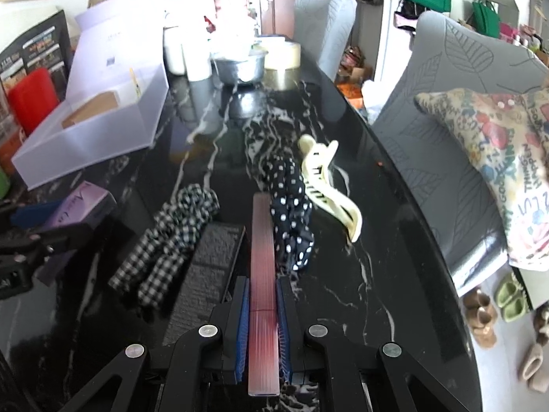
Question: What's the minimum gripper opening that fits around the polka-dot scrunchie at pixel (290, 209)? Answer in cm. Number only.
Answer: 2.5

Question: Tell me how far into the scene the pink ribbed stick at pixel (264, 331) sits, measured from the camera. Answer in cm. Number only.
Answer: 10.0

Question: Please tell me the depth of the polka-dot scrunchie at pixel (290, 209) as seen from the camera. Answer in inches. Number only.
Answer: 5.7

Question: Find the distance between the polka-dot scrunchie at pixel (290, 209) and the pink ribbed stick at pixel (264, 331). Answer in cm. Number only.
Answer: 7.4

